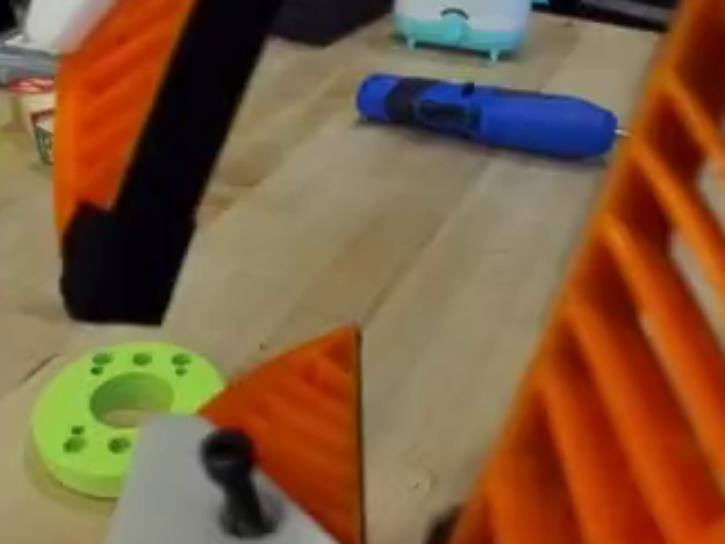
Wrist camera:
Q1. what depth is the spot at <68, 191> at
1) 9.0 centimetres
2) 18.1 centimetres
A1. 2) 18.1 centimetres

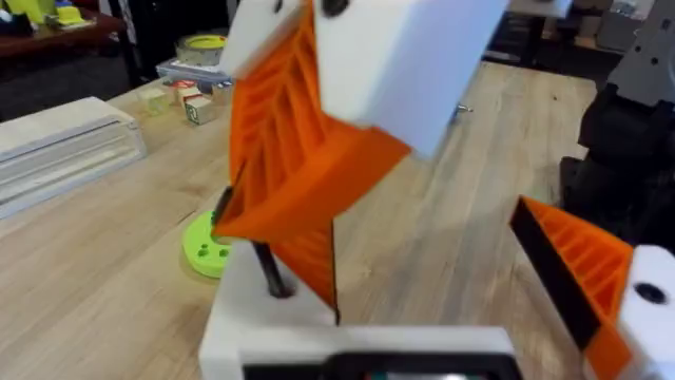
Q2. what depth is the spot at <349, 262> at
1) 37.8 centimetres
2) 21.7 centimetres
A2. 1) 37.8 centimetres

